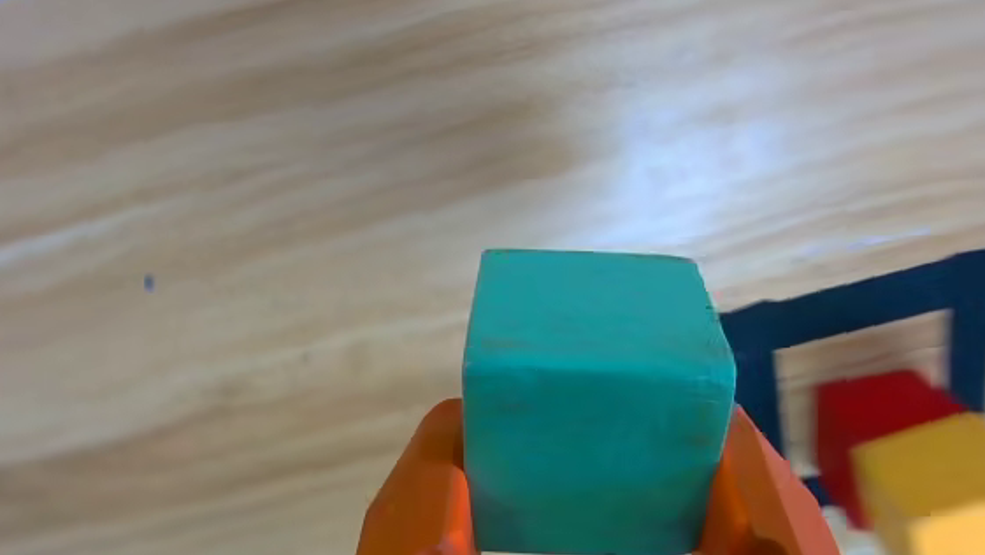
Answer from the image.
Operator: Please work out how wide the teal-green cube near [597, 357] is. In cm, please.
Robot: 4.0 cm wide.
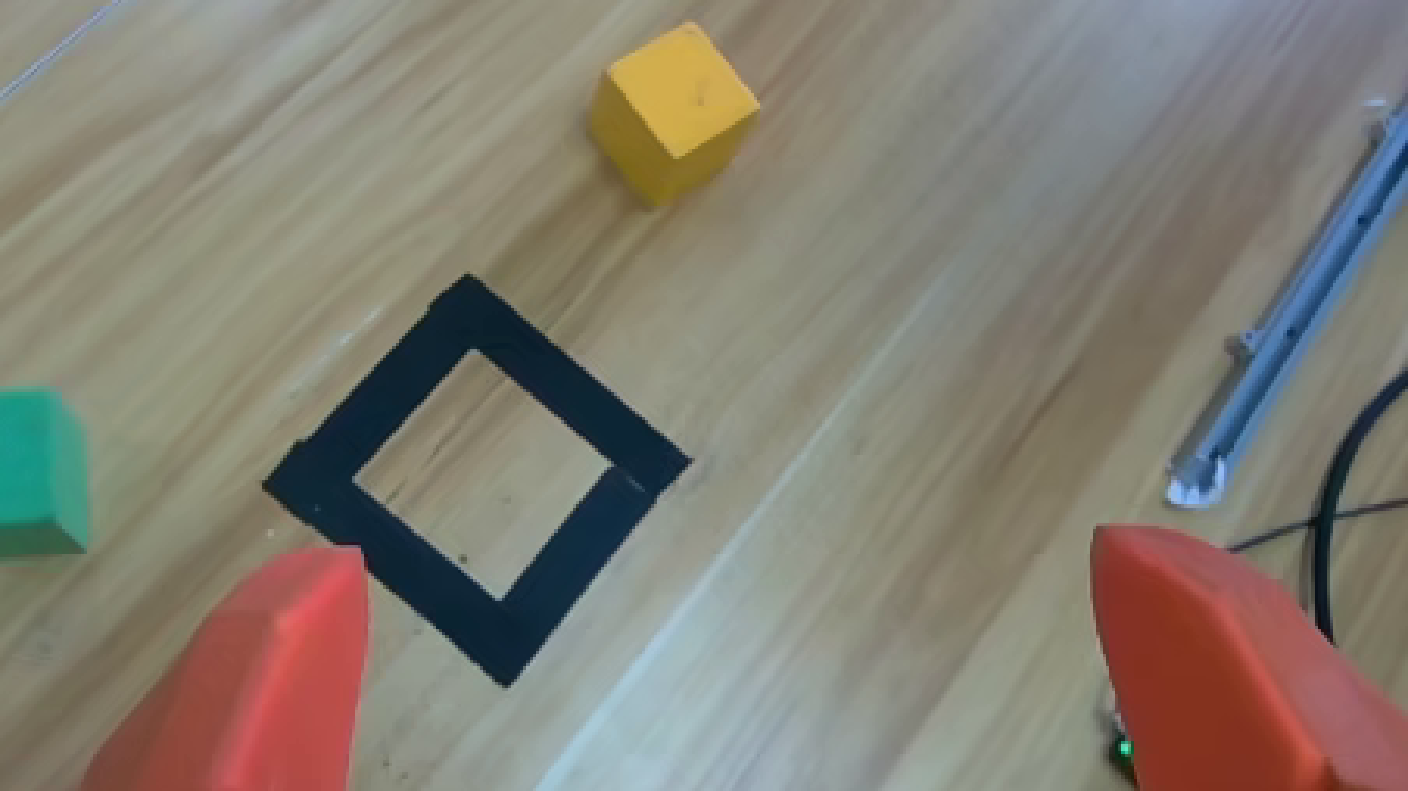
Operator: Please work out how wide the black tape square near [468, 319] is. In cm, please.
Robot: 10.1 cm wide.
